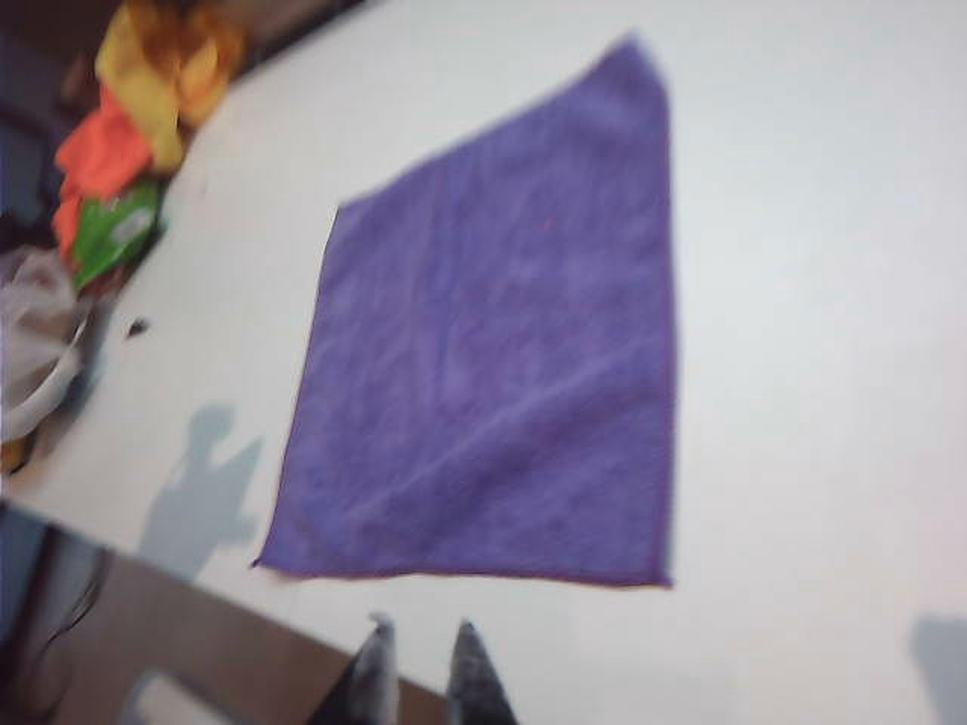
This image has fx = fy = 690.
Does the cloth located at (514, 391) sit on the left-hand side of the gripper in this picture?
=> no
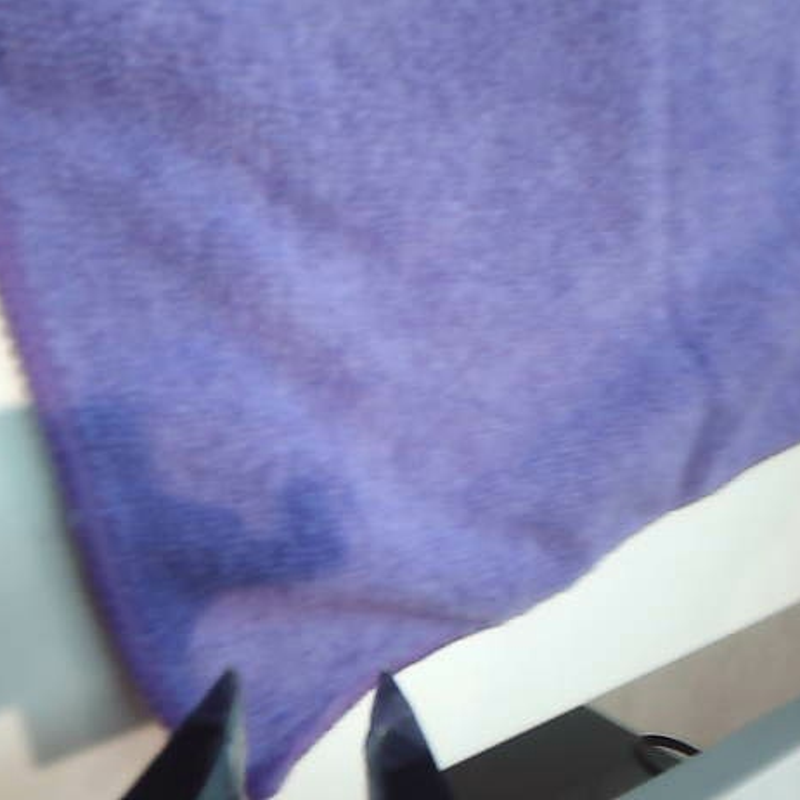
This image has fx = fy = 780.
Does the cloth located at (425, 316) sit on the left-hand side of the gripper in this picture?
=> no
